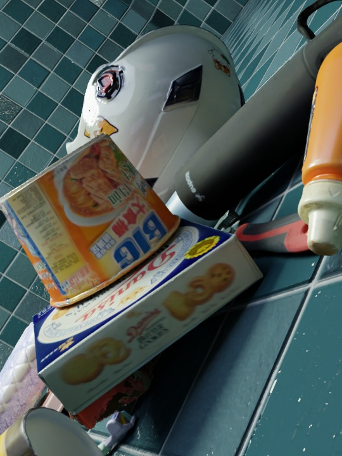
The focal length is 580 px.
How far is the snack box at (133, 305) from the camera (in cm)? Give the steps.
Edges: (40, 377), (234, 236)
Real size ≈ 21.2 cm
Size in pixels = √((234 − 40)² + (377 − 236)²) = 240 px
Distance = focal length × real size ÷ size in pixels = 580 × 21.2 ÷ 240 = 51.2 cm
